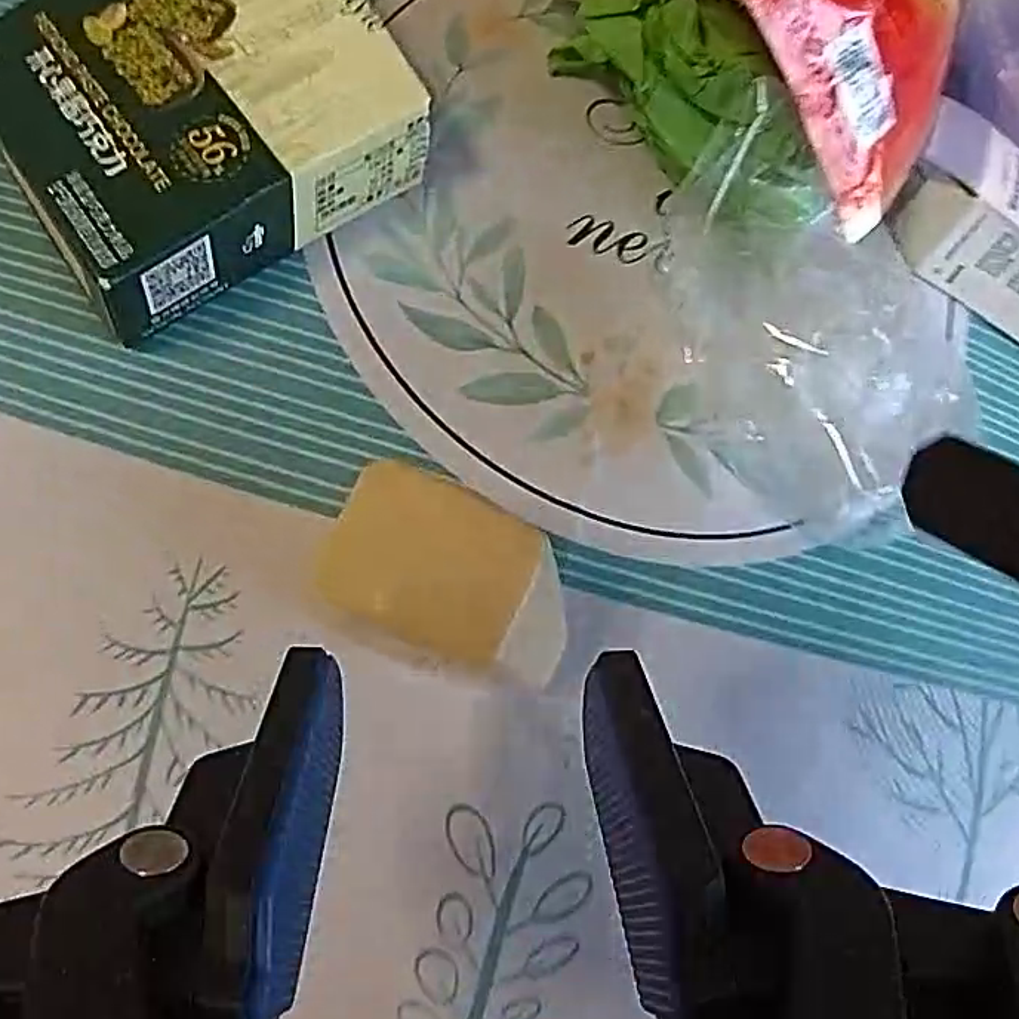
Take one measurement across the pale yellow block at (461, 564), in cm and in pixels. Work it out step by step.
Real size ≈ 3.2 cm
Opposite edges: (417, 651), (491, 506)
Size in the image = √((491 - 417)² + (651 - 506)²) = 163 px
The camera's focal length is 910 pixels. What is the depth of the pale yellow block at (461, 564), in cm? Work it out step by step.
Distance from the camera = focal length × real size / size in the image = 910 × 3.2 / 163 = 17.9 cm
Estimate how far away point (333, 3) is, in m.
0.203
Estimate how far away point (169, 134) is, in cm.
18.9
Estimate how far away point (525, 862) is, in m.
0.185
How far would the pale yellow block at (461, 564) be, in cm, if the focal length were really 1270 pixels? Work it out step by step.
Distance from the camera = focal length × real size / size in the image = 1270 × 3.2 / 163 = 24.9 cm
